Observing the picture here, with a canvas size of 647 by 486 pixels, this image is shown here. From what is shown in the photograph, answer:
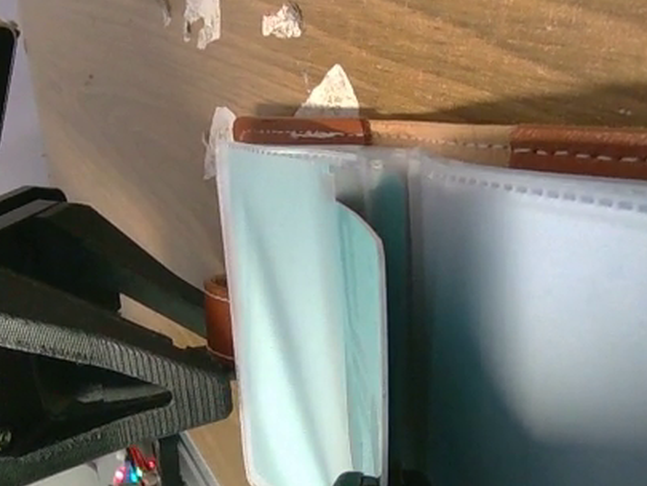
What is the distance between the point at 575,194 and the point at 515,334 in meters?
0.021

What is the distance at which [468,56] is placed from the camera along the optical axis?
94 mm

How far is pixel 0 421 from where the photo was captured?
6.74 inches

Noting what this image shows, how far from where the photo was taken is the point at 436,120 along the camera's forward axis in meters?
0.102

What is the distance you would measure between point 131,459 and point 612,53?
37.7 centimetres

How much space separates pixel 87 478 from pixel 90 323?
2.458ft

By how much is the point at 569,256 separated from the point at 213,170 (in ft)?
0.480

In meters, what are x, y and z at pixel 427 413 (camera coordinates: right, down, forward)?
(0.017, 0.028, 0.101)

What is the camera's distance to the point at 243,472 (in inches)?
9.17

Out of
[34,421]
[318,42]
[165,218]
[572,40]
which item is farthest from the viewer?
[165,218]

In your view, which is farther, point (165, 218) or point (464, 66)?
point (165, 218)

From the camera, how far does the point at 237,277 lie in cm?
15.0

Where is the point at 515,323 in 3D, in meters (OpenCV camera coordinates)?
(0.025, 0.011, 0.079)

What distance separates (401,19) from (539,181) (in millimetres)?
46

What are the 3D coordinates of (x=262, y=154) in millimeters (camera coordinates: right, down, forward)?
(-12, -18, 130)

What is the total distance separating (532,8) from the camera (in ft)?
0.269

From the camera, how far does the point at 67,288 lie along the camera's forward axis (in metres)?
0.203

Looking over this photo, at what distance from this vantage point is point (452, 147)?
97mm

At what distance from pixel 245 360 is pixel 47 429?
0.223ft

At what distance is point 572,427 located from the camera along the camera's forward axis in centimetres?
7.3

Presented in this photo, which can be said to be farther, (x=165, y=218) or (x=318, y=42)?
(x=165, y=218)

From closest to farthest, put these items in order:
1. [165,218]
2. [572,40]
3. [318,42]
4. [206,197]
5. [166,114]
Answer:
[572,40] < [318,42] < [206,197] < [166,114] < [165,218]

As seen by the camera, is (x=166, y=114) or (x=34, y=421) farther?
(x=166, y=114)
